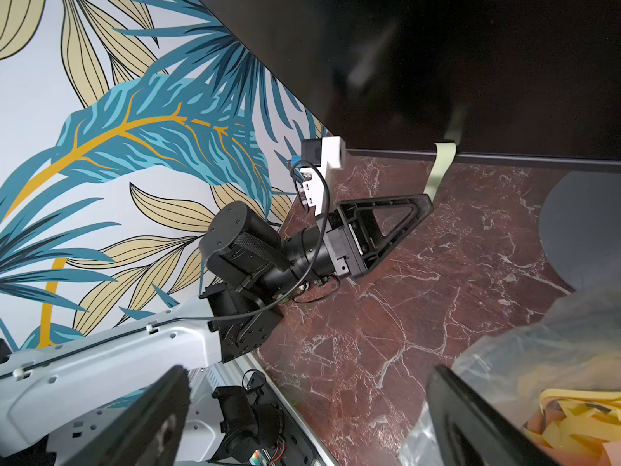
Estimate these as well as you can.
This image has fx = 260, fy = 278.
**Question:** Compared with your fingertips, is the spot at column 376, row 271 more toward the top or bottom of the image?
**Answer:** Top

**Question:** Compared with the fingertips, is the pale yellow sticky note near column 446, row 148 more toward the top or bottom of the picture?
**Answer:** Top

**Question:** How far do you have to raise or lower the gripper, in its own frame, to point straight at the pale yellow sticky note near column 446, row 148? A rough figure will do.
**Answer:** Up by 0.04 metres

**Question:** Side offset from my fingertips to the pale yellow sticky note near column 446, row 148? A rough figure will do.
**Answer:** Right by 0.14 metres

